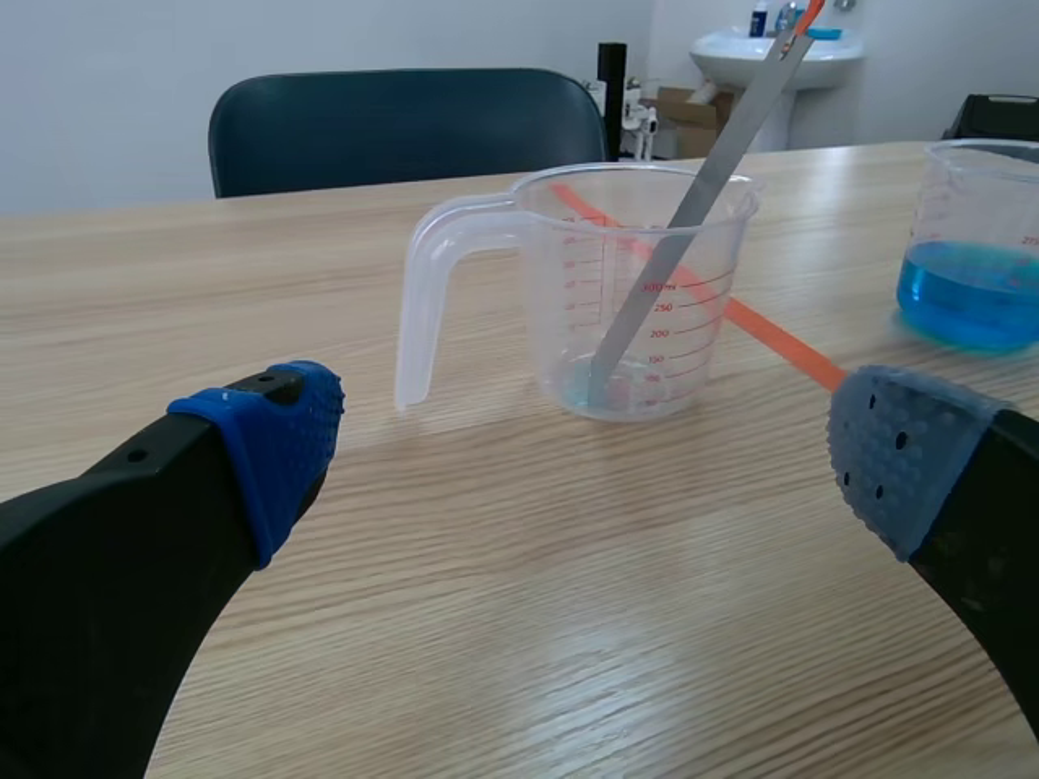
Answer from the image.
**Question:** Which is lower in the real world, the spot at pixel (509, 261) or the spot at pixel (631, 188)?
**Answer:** It's the spot at pixel (509, 261).

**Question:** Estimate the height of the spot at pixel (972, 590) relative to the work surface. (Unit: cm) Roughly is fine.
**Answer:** Its height is 8 cm.

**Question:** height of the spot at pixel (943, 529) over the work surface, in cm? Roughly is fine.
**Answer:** It's 9 cm up.

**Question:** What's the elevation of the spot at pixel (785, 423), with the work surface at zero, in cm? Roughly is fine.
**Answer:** Its height is 0 cm.

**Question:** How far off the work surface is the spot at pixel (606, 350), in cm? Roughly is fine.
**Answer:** It's 4 cm up.

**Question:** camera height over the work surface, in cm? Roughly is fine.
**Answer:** It's 15 cm up.

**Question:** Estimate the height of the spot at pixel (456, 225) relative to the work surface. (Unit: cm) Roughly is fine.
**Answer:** Its height is 8 cm.

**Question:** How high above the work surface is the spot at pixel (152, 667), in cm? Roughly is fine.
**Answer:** Its height is 8 cm.

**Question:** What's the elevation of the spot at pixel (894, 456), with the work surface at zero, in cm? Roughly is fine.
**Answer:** It's 9 cm up.

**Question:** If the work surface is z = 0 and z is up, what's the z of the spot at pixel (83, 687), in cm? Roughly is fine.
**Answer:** It's 9 cm up.

